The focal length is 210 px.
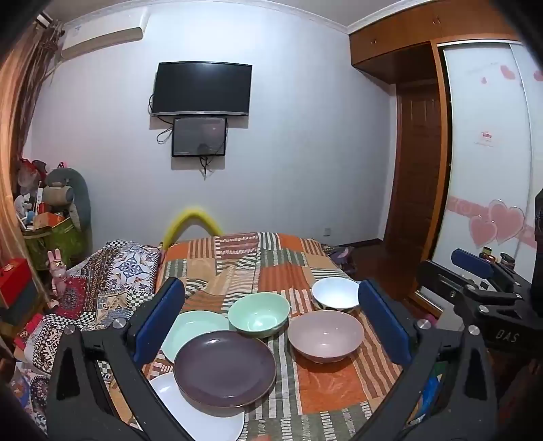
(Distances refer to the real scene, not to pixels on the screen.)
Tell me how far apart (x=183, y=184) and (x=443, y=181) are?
5.989 ft

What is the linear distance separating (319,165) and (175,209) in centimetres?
126.7

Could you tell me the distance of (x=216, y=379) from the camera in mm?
289

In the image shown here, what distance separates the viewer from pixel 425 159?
1.63 meters

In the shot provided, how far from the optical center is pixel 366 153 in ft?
6.44

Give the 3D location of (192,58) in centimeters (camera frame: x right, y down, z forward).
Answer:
(-61.1, -122.8, 115.7)

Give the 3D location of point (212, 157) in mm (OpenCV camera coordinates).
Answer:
(-445, -462, 1462)

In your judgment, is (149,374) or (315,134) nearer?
(149,374)

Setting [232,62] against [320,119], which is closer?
[232,62]

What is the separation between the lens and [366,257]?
2.10m

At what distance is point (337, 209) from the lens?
6.634 ft

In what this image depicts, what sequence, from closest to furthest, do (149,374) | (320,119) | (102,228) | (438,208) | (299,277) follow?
1. (149,374)
2. (299,277)
3. (438,208)
4. (102,228)
5. (320,119)

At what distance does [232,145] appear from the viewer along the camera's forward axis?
1.49 metres

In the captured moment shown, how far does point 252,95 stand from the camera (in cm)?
141.8

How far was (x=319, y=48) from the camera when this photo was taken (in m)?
1.45

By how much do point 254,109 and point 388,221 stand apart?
6.241ft

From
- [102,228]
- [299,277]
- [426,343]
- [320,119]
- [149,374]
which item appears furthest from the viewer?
[320,119]

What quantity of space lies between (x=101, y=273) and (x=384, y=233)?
104.06 inches

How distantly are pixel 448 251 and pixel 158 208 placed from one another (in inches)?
82.62

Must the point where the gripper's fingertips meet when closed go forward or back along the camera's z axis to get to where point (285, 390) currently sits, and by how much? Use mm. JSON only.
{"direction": "forward", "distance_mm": 146}

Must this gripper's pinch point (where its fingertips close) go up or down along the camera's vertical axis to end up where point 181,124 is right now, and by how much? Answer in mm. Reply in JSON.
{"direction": "up", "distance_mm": 691}

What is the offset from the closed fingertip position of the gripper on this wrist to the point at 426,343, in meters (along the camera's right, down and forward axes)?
(0.058, 0.012, -0.079)

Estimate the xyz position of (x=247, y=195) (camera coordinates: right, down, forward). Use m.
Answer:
(-0.200, -0.187, 1.646)

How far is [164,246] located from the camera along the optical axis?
4.853 ft

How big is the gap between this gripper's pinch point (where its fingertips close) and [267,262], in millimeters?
685

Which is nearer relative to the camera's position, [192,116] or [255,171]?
[192,116]

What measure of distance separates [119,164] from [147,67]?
0.78 m
